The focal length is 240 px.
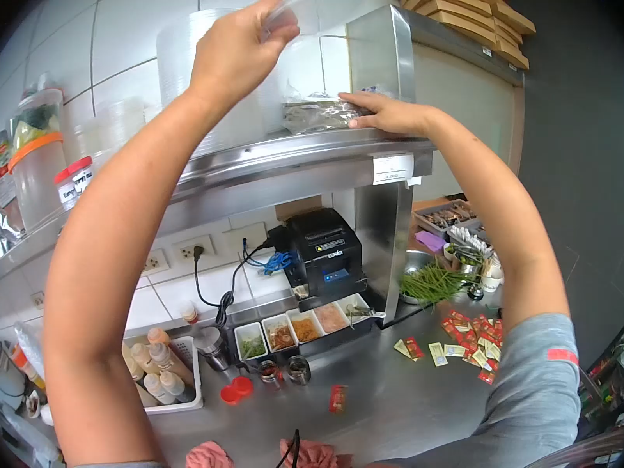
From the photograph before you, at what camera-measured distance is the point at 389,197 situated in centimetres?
72.2

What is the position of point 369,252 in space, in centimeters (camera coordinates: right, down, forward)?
(19.1, 6.1, 78.5)

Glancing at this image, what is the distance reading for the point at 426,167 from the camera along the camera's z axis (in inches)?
14.63

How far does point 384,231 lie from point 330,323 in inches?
13.69

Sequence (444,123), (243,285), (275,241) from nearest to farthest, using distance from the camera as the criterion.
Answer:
1. (444,123)
2. (275,241)
3. (243,285)

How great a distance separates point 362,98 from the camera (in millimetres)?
328

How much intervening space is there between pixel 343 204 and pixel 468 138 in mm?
505

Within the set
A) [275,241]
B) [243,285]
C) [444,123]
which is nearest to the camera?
[444,123]

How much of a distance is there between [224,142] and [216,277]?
0.46 meters

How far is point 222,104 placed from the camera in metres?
0.16

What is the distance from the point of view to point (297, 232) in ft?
1.81

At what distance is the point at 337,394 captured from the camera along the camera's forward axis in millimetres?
572

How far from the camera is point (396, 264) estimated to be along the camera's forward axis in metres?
0.63

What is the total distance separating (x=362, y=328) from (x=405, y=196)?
46.2 cm

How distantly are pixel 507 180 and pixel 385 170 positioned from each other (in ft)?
0.61

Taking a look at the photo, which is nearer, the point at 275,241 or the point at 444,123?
the point at 444,123

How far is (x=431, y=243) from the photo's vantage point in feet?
3.78

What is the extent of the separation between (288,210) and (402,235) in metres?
0.31

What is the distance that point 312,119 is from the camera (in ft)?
1.16

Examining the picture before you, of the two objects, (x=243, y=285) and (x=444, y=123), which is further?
(x=243, y=285)

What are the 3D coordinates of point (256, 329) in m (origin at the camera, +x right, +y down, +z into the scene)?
(-0.188, 0.320, 0.746)

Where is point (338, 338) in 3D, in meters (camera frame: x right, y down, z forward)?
(0.089, 0.348, 0.743)
